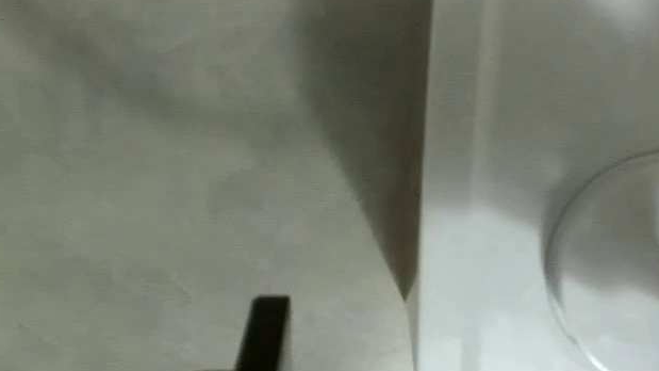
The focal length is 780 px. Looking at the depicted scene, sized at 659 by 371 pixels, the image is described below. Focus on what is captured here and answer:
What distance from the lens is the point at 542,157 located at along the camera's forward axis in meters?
0.163

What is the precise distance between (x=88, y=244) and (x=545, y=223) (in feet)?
0.778

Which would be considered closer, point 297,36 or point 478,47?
point 478,47

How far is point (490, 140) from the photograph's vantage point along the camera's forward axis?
0.537ft

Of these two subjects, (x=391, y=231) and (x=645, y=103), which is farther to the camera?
(x=391, y=231)

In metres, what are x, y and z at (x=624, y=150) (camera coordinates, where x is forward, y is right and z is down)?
(0.162, 0.062, -0.007)

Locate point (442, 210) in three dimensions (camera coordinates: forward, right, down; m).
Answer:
(0.166, 0.024, 0.005)

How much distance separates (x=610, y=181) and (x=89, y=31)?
0.790 ft

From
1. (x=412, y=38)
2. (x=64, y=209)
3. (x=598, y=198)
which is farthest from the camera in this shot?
(x=64, y=209)

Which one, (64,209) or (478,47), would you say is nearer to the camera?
(478,47)

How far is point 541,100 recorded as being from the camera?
0.531 feet

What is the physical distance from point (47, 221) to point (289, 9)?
0.139 meters

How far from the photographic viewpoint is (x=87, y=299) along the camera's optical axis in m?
0.351

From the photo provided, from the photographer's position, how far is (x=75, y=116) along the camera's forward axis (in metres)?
0.338

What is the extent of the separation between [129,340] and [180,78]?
0.392ft

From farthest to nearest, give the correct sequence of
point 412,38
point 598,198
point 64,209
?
1. point 64,209
2. point 412,38
3. point 598,198

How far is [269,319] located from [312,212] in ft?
0.642

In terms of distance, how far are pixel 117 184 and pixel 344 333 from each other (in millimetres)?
118

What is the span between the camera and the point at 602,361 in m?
0.162

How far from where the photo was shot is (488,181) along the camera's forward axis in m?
0.165

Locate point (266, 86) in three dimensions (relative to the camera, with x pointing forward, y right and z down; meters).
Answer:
(0.330, -0.026, -0.041)

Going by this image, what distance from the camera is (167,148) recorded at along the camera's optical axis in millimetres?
337

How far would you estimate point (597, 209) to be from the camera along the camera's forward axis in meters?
0.160
